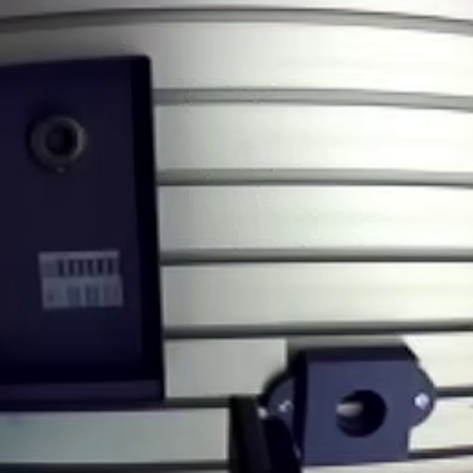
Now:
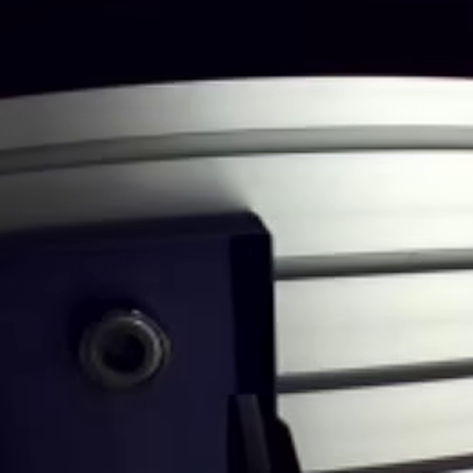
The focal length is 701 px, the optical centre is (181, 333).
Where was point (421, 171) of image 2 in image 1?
[262, 35]
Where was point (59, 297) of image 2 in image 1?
[22, 108]
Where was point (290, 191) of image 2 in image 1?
[173, 46]
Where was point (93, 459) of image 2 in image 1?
[37, 226]
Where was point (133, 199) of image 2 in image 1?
[73, 49]
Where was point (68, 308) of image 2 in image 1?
[27, 116]
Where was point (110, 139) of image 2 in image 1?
[61, 11]
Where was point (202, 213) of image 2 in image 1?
[116, 58]
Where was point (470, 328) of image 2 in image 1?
[306, 146]
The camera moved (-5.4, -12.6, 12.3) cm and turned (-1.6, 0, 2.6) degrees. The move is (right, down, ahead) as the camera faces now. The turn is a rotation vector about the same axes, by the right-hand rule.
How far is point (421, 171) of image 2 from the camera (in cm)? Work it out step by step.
In image 1: (262, 35)
Lens distortion: too large to triangulate
Estimated depth ~ 25.5 cm
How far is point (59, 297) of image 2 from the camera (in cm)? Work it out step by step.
In image 1: (22, 108)
Lens distortion: too large to triangulate
Estimated depth ~ 26.4 cm
